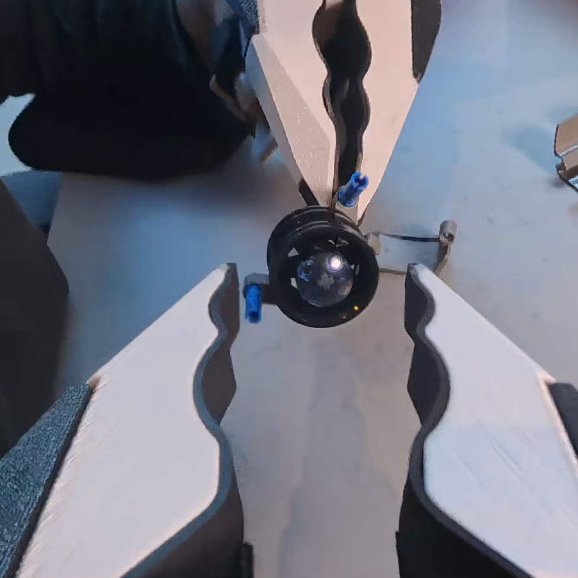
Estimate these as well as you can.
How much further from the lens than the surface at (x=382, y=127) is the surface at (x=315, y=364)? I'd say 5.2 centimeters.
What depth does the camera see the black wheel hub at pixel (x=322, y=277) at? It's 14.3 centimeters away.
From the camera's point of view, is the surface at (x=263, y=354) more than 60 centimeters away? No.
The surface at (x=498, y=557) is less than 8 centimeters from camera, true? Yes.
